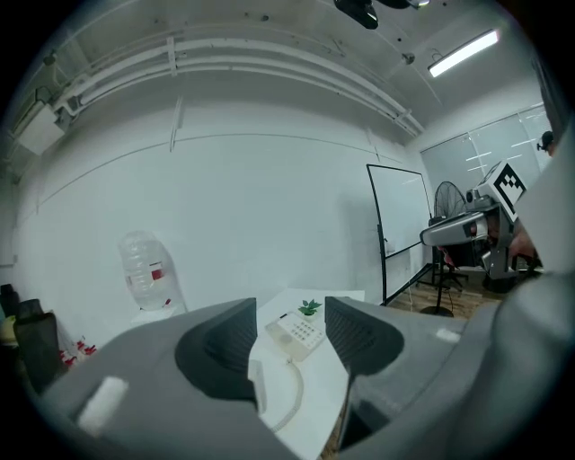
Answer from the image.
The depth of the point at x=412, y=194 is 1.24 m.
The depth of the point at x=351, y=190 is 1.37 m.
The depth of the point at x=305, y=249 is 1.13 m.
